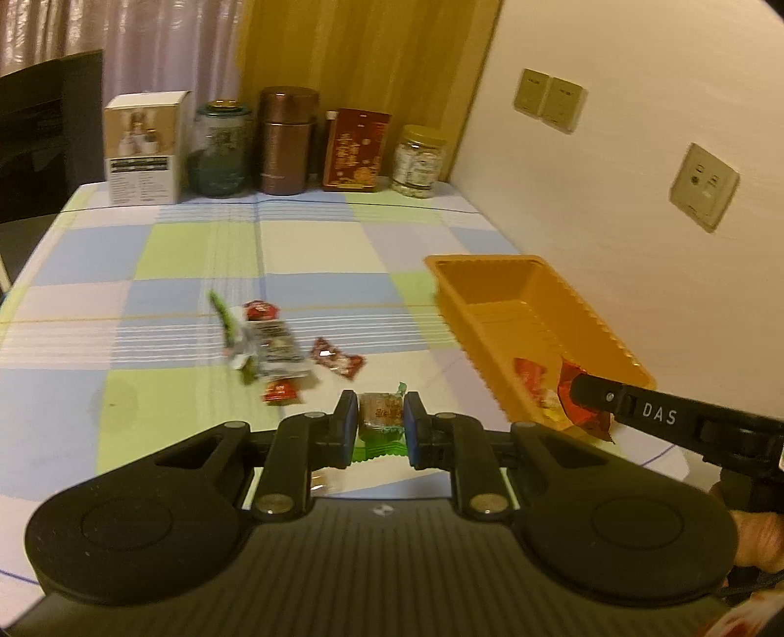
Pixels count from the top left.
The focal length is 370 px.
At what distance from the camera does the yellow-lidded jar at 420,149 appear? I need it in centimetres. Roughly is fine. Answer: 68 cm.
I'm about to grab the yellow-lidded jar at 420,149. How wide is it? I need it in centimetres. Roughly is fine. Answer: 10 cm.
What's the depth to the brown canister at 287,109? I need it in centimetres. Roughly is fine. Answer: 54 cm.
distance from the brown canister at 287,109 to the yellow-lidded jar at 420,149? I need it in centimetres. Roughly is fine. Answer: 27 cm.
